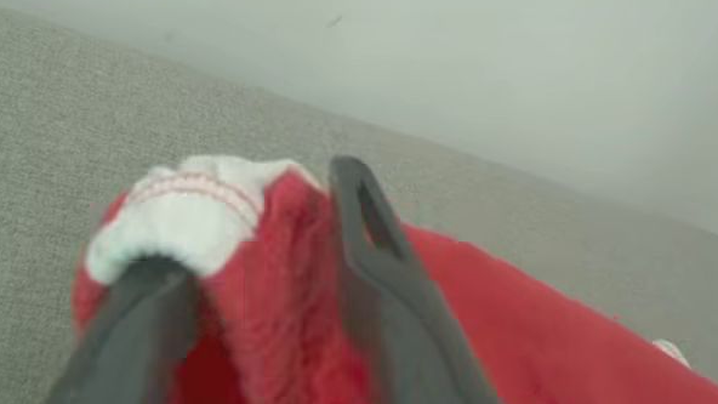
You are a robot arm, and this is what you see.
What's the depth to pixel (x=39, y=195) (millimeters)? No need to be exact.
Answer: The camera is 190 millimeters from pixel (x=39, y=195).
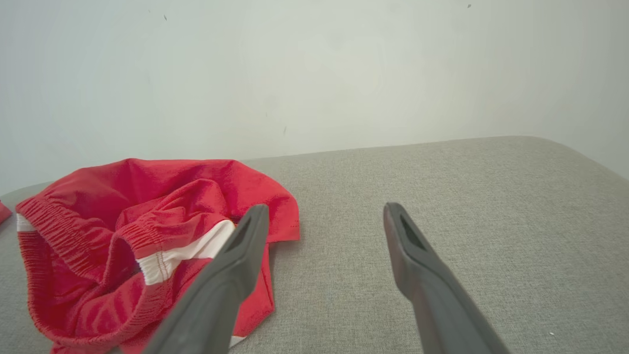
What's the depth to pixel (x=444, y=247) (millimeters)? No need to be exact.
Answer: The camera is 243 millimeters from pixel (x=444, y=247).
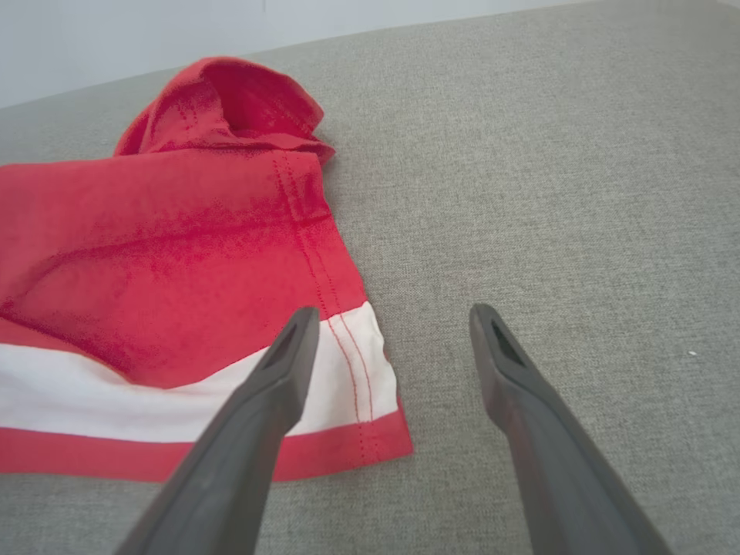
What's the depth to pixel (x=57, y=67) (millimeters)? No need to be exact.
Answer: The camera is 571 millimeters from pixel (x=57, y=67).
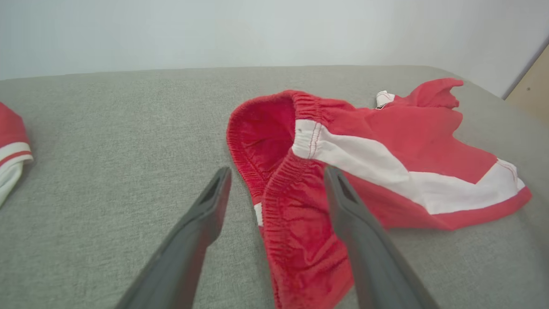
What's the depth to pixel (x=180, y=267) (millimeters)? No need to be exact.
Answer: The camera is 62 millimeters from pixel (x=180, y=267).
